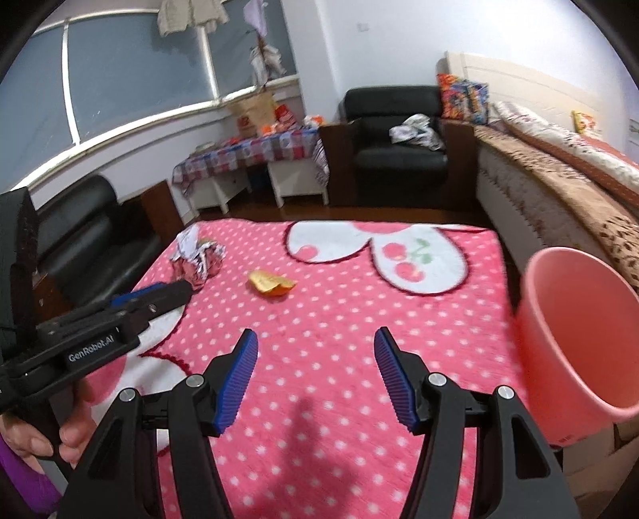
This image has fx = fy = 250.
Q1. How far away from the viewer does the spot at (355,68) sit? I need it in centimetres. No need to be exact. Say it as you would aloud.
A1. one hundred forty-six centimetres

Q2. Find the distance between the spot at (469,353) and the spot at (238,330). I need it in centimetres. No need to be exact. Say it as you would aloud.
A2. twenty-two centimetres

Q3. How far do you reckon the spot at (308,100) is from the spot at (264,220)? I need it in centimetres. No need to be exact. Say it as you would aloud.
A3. one hundred ten centimetres

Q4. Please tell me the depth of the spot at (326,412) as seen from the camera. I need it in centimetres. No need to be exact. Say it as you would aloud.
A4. sixteen centimetres

